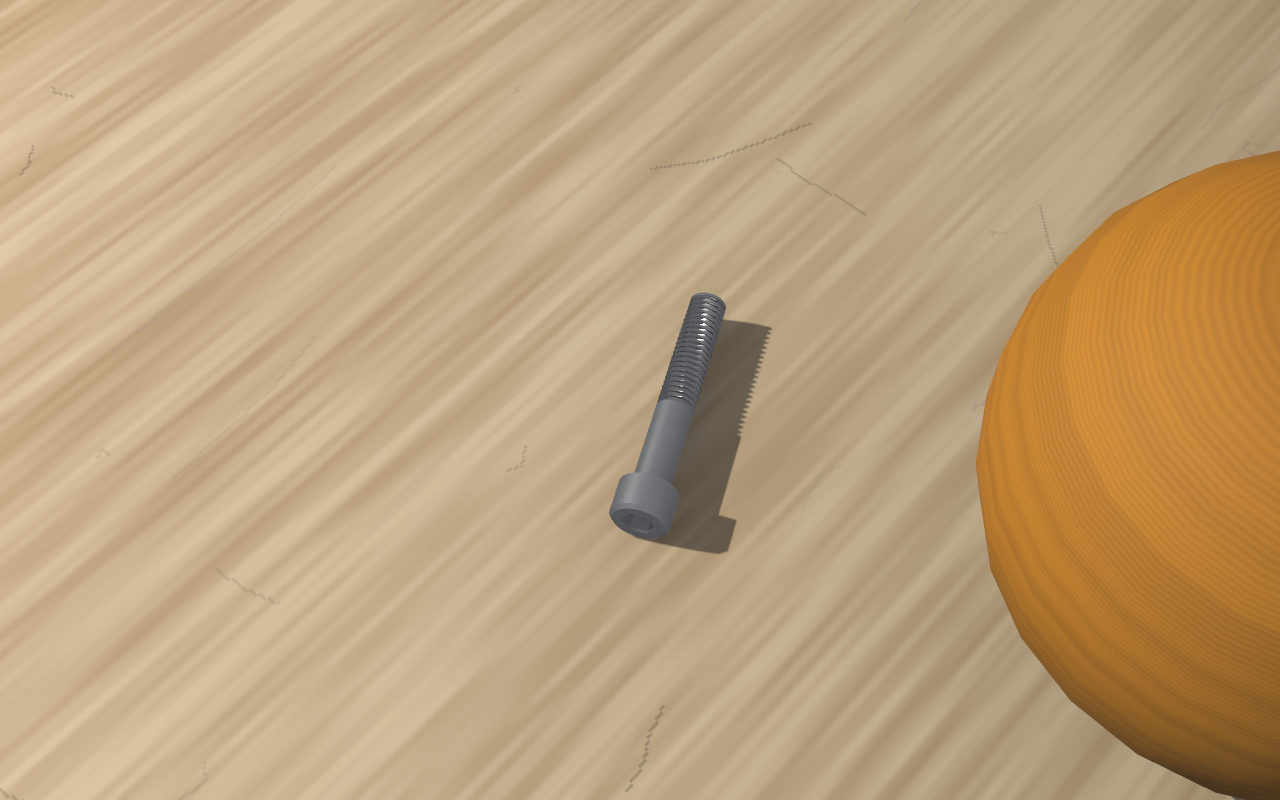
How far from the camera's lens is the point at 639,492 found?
0.255 m

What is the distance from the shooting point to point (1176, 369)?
0.196 metres

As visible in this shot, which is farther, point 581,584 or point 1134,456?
point 581,584

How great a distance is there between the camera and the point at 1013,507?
8.44 inches

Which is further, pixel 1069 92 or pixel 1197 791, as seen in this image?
pixel 1069 92

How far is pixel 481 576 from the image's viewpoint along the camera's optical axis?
0.257 m

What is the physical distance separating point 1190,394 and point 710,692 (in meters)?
0.085

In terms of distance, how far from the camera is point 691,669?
25.0 centimetres

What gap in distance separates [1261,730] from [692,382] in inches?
4.01

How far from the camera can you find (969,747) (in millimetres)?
245

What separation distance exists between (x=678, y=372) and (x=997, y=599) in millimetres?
58

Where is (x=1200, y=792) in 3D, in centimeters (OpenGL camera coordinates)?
(7.7, -5.4, -24.2)

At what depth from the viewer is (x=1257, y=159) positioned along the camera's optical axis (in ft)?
0.720

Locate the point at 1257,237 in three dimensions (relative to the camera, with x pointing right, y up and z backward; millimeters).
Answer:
(71, 19, -201)

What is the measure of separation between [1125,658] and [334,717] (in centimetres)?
10.8

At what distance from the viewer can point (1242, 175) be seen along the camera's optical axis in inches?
8.39

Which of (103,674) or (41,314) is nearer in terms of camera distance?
(103,674)
